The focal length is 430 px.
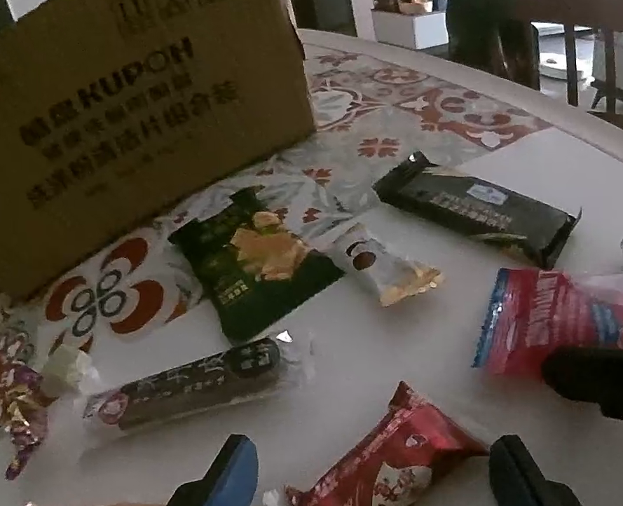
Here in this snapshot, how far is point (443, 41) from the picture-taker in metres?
2.13

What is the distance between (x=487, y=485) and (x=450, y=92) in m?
0.28

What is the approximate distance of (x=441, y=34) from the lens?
208.8cm

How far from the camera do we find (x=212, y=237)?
0.20 m

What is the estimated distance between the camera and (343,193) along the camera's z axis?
225 millimetres

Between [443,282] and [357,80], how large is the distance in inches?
9.68

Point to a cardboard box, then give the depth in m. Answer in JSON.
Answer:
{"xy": [111, 101], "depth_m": 0.205}

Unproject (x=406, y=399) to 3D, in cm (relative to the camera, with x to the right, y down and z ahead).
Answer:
(2.8, 4.3, 11.9)

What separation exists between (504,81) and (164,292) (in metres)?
0.28

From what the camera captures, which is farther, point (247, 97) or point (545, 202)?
point (247, 97)

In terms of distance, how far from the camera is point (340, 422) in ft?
0.43

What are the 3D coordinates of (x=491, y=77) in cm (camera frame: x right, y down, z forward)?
(13.7, -14.7, 30.6)

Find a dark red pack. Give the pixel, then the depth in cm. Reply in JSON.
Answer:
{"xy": [378, 497], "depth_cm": 9.4}

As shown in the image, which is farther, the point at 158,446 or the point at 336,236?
the point at 336,236

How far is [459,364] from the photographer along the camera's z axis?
0.14m

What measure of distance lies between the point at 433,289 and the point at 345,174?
10.0cm

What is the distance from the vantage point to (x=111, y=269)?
23.3 cm

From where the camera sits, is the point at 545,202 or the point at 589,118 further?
the point at 589,118

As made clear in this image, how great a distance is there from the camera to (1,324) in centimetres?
23.3
